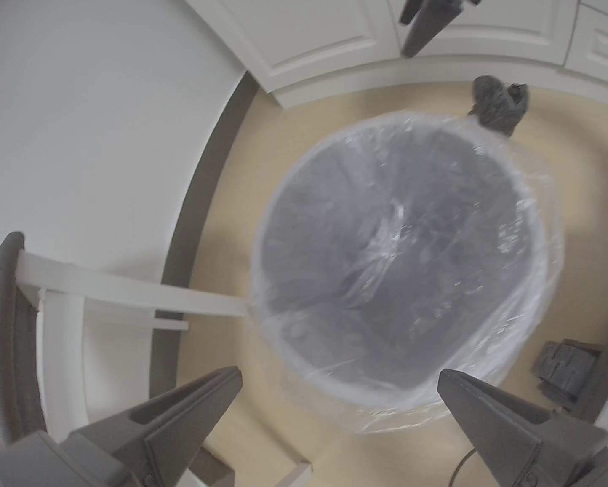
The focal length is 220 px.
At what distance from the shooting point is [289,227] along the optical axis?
224 millimetres

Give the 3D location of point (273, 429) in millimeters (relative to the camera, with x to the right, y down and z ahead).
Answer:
(-79, 389, 368)

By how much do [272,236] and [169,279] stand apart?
537 mm

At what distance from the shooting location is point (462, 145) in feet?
0.451

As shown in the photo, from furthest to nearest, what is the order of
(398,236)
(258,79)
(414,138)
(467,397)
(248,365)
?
1. (258,79)
2. (248,365)
3. (398,236)
4. (414,138)
5. (467,397)

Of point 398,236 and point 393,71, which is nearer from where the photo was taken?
point 398,236

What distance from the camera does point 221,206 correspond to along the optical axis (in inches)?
26.68

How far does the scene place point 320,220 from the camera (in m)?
0.239

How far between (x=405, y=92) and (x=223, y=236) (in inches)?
24.93

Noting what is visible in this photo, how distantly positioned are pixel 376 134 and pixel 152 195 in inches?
24.03

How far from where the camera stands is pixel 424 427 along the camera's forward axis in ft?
0.794

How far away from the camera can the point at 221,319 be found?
1.744 feet

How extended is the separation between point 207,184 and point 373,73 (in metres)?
0.597

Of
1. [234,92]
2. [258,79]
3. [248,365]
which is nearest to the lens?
[248,365]

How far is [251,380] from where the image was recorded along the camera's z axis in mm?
431

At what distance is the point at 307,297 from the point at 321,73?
0.595 meters

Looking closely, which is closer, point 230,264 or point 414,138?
point 414,138

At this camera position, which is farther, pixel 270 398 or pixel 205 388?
pixel 270 398

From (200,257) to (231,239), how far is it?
14.4 centimetres

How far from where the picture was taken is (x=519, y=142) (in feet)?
0.965

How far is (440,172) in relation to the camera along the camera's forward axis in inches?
6.98

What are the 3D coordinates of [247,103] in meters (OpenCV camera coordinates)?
(-0.242, -0.565, 0.808)

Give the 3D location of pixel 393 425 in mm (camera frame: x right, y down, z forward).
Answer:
(141, 303, 267)
